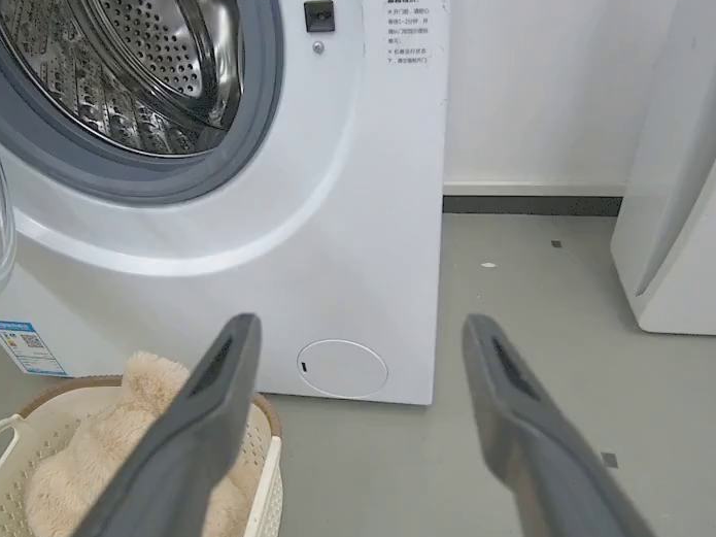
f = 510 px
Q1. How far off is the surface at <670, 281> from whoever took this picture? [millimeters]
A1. 673 millimeters.

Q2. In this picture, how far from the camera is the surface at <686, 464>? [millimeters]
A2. 582 millimeters.

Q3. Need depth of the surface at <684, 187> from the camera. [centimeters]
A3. 62.8 centimeters.

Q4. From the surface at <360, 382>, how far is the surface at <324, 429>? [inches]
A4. 3.4 inches.

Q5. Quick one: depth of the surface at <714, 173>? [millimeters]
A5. 577 millimeters.

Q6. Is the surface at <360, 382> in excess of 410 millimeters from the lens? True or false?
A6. True.

